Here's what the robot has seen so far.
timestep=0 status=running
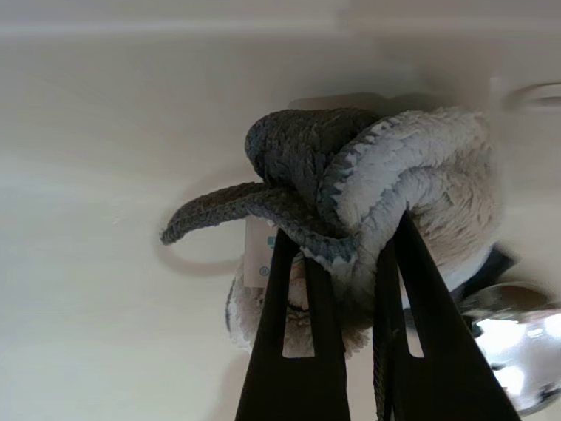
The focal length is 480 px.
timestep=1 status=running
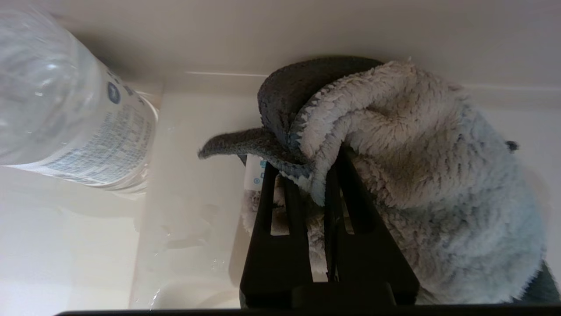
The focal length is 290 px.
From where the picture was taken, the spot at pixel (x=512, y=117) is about 18.1 centimetres away.
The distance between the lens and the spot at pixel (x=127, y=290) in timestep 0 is 21.6 centimetres.
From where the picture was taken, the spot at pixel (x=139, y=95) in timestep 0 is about 18.9 centimetres away.
